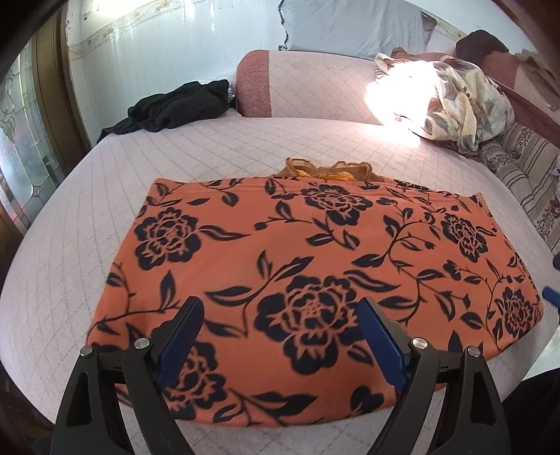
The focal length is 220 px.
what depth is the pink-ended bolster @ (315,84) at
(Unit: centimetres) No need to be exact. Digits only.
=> 48
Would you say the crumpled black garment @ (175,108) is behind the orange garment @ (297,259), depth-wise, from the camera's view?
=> yes
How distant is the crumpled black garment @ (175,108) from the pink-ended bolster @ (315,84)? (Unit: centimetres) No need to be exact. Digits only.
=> 38
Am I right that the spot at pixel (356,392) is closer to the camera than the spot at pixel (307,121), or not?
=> yes
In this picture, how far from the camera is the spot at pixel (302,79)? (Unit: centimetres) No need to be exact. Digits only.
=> 48
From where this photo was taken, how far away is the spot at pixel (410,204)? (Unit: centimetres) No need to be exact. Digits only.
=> 23
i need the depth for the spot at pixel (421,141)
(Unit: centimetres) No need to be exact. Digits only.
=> 46
